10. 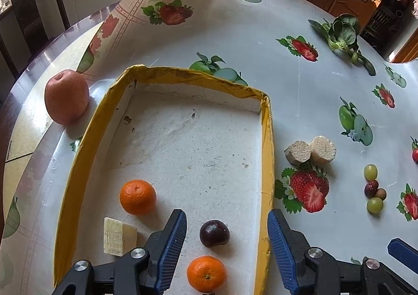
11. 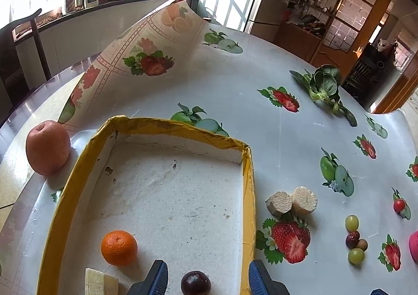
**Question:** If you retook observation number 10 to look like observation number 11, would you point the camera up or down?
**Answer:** up

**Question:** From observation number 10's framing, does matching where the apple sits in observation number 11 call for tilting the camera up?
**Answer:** yes

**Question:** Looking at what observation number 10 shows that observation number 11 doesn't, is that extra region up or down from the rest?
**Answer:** down

